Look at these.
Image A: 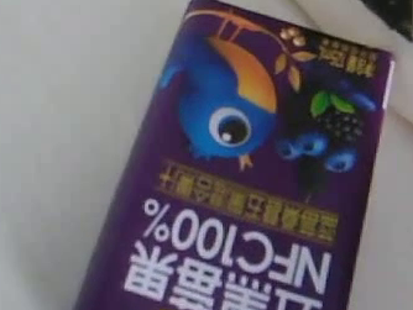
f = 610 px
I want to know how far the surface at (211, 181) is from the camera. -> about 4.8 inches
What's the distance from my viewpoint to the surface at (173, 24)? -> about 6.6 inches
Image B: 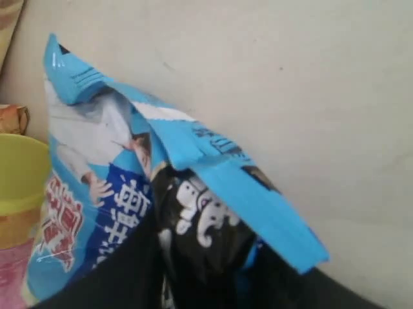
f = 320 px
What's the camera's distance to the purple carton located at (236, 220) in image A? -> about 4.7 inches
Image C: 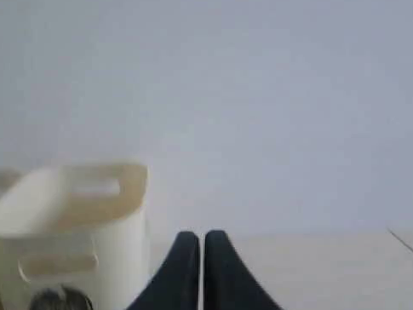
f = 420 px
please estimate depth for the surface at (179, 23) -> about 24.3 inches
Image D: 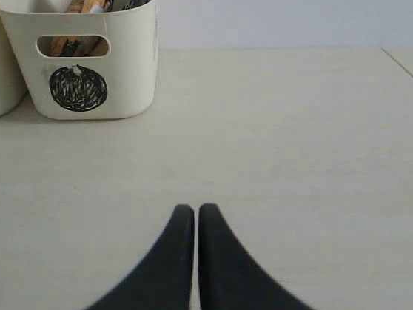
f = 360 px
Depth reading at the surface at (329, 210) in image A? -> about 4.8 inches
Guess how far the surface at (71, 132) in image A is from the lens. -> about 6.2 inches
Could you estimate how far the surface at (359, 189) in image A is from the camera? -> about 4.9 inches
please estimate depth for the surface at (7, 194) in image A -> about 5.9 inches
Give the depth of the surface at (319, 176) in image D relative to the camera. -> about 15.6 inches
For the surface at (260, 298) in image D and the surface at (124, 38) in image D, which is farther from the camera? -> the surface at (124, 38) in image D
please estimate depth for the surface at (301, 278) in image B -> about 2.8 inches
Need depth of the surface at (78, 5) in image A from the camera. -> about 6.6 inches
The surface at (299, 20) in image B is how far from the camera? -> about 4.0 inches
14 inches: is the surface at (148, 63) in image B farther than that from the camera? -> no
